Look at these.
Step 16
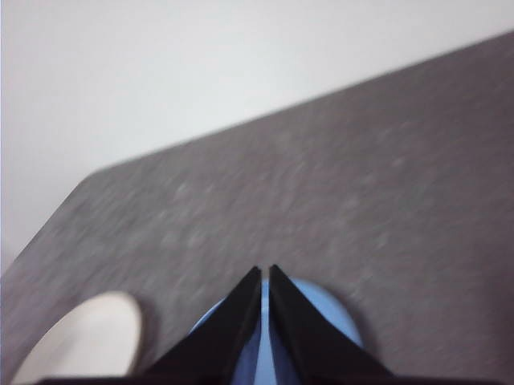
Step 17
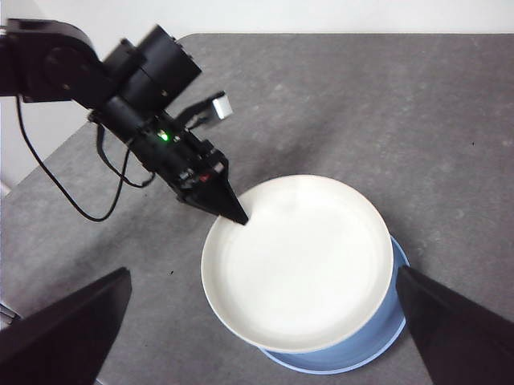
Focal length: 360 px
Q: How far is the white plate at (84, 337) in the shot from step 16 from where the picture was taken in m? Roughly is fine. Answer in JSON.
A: {"estimate_m": 0.49}
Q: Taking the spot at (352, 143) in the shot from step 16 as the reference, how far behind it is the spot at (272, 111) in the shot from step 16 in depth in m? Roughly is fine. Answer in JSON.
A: {"estimate_m": 0.22}
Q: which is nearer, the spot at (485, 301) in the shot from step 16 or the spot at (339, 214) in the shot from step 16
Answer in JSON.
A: {"estimate": "spot at (485, 301) in the shot from step 16"}
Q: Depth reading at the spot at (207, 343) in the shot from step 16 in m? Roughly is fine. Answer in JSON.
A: {"estimate_m": 0.08}
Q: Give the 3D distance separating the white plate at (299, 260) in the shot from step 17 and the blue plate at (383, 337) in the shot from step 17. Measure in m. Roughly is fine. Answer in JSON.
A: {"estimate_m": 0.11}
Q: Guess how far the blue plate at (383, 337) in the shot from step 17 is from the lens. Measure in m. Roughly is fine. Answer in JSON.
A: {"estimate_m": 0.37}
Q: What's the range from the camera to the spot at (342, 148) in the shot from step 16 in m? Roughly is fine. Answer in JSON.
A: {"estimate_m": 0.56}
